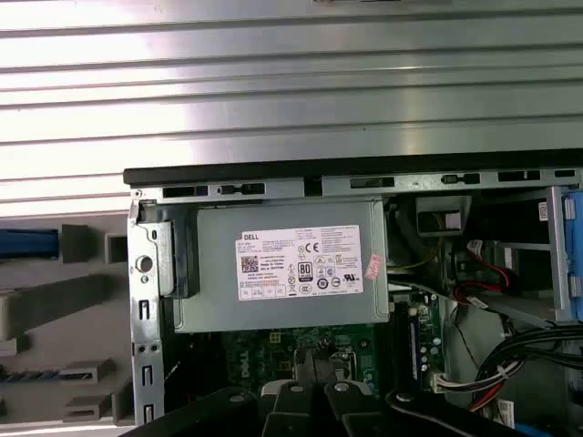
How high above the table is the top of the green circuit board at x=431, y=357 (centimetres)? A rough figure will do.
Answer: 2 cm
